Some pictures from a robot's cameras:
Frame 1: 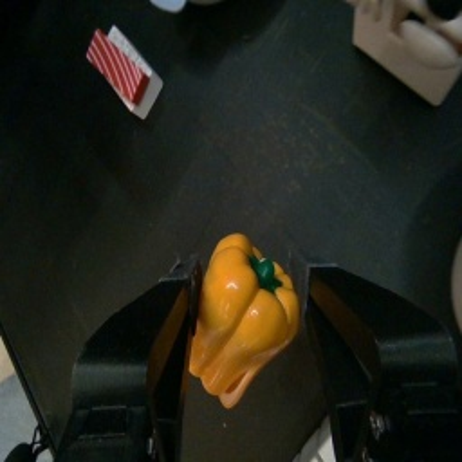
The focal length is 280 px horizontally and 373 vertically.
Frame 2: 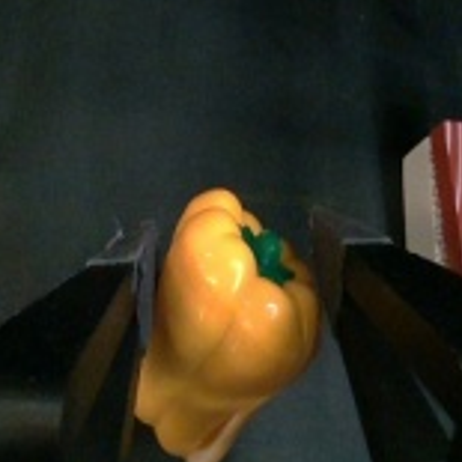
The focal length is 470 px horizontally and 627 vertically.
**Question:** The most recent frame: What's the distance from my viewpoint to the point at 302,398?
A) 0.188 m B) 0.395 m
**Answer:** A)

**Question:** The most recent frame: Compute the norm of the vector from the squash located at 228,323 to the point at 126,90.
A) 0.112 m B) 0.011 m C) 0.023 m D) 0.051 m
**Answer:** A)

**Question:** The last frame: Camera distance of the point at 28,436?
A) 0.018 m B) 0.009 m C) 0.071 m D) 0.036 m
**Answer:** C)

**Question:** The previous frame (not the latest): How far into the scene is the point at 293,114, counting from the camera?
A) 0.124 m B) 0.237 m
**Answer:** B)

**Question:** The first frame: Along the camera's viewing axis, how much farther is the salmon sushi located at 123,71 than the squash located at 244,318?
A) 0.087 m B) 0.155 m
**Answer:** B)

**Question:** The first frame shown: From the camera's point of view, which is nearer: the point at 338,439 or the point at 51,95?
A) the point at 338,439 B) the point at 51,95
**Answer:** A)

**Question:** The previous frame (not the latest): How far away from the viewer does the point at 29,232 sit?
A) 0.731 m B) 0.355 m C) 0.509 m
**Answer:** B)

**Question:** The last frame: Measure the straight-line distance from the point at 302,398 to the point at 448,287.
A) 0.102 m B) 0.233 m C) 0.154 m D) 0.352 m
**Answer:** A)

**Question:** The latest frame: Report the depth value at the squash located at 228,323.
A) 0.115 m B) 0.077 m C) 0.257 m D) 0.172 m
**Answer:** A)

